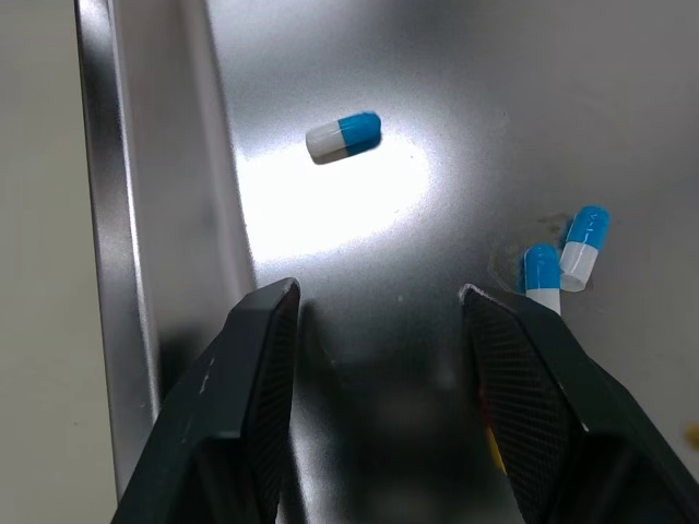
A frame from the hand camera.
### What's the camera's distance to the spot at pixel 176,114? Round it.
12 centimetres

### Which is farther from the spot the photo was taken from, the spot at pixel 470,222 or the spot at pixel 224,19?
the spot at pixel 224,19

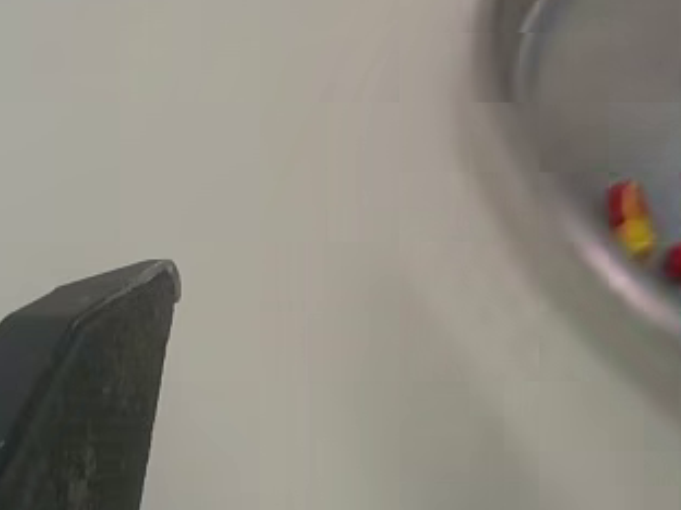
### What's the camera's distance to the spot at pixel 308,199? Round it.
22 centimetres

